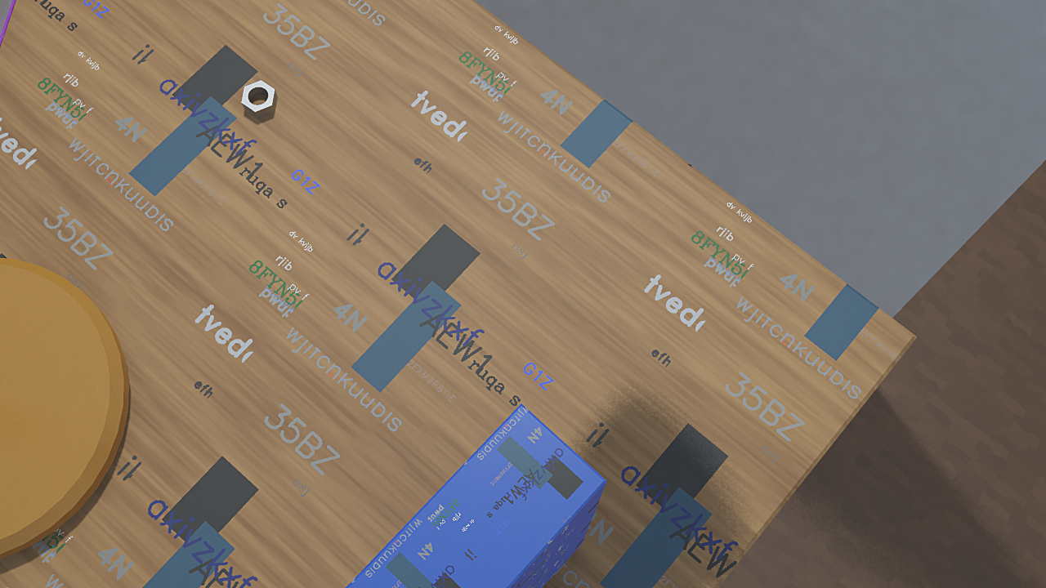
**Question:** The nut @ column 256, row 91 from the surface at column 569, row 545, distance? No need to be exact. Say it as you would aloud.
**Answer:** thirty centimetres

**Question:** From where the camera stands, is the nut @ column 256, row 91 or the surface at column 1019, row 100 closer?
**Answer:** the nut @ column 256, row 91

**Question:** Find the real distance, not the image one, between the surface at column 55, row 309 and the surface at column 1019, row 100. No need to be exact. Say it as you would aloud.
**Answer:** sixty-eight centimetres

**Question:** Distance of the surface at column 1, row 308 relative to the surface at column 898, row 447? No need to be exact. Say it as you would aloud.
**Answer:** one hundred fifteen centimetres

